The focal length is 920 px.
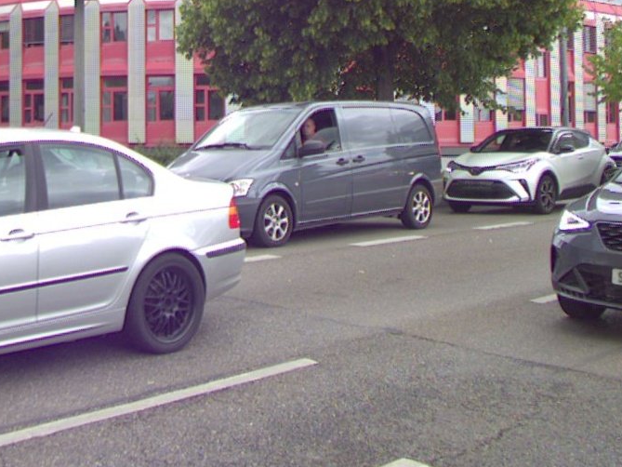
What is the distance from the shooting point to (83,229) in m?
5.46

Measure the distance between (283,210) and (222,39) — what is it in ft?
27.1

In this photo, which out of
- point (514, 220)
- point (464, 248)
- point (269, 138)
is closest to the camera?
point (464, 248)

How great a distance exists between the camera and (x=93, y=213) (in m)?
5.51

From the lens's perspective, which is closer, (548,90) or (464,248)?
(464,248)

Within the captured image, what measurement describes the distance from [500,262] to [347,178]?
2905 millimetres

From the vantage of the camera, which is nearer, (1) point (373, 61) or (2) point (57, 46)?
(1) point (373, 61)

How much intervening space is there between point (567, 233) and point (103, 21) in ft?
116

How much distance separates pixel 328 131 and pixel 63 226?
7.93 meters

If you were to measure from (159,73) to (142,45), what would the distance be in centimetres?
141

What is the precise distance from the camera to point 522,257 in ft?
35.7

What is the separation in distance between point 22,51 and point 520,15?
25760 mm

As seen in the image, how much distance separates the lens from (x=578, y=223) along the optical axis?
7544mm

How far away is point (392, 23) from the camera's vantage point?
17.7m

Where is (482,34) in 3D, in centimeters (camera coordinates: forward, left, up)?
(2216, -387, 442)

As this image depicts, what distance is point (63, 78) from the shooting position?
132 feet

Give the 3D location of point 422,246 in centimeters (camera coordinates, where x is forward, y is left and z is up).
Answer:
(1142, -125, -12)

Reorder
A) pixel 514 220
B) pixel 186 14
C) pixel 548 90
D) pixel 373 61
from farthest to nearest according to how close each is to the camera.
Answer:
pixel 548 90, pixel 373 61, pixel 186 14, pixel 514 220

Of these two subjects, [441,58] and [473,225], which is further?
[441,58]

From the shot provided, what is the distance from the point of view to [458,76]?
70.4 ft

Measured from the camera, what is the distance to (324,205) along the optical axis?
1245cm

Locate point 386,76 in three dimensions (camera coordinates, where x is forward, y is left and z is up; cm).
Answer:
(2140, -166, 342)

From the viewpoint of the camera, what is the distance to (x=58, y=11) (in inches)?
1562
